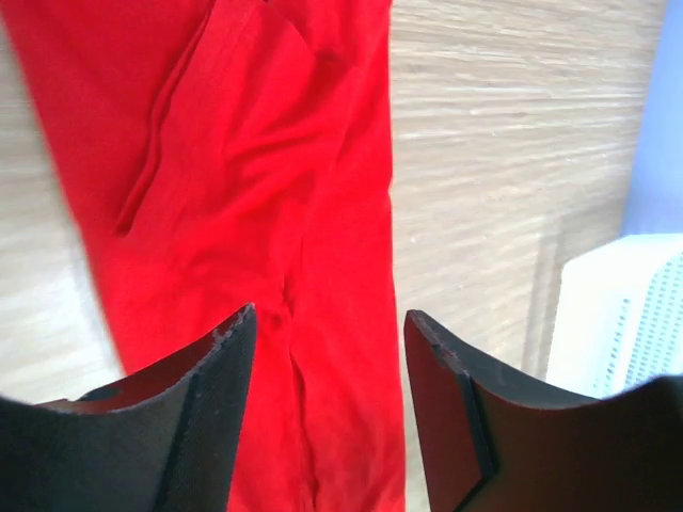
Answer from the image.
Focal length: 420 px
From where the picture was taken, the point at x=403, y=51 is about 12 in away.
From the viewpoint of this photo, the point at x=647, y=313 is 25 in away.
Relative to the camera, the point at x=162, y=492 sits at a depth of 3 in.
The distance from the point at x=183, y=179 to the point at x=327, y=379 is 8 in.
